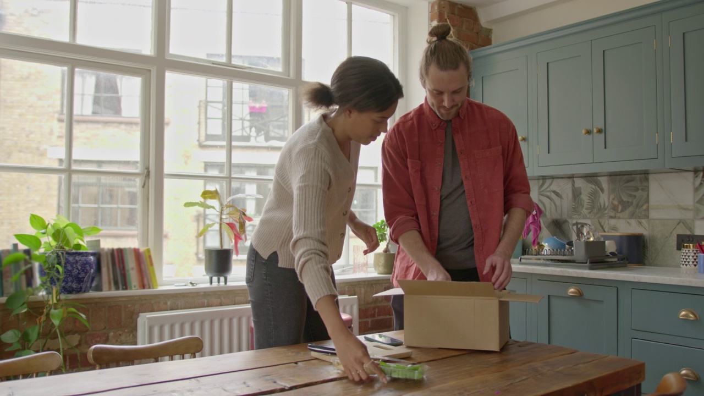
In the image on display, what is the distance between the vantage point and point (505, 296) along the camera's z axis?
1.47m

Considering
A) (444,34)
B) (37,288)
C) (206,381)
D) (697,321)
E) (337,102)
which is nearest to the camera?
(37,288)

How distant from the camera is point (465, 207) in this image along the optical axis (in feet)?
5.93

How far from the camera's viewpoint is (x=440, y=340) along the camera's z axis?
153cm

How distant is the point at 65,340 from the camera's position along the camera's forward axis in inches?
102

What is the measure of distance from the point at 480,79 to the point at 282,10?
1411 millimetres

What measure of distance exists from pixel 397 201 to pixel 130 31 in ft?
6.70

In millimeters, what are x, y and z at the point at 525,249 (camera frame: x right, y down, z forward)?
(1168, 346, 3889)

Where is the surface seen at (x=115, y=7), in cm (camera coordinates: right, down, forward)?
(-125, -101, 306)

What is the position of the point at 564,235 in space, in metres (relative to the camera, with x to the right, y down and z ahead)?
(1.39, 0.24, 3.77)

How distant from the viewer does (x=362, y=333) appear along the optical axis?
3.64 m

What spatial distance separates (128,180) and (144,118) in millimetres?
341

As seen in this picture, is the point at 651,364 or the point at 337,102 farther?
the point at 651,364

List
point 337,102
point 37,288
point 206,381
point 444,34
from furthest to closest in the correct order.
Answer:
point 444,34 > point 337,102 > point 206,381 > point 37,288

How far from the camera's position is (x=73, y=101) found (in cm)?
289

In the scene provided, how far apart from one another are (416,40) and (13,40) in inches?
101

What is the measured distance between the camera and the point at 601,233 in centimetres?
354

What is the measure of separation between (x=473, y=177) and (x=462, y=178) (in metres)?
0.04

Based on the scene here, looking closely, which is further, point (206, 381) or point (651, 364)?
point (651, 364)

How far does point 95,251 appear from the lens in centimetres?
267

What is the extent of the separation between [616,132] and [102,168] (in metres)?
2.76

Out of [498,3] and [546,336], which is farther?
[498,3]

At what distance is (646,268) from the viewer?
3.18m
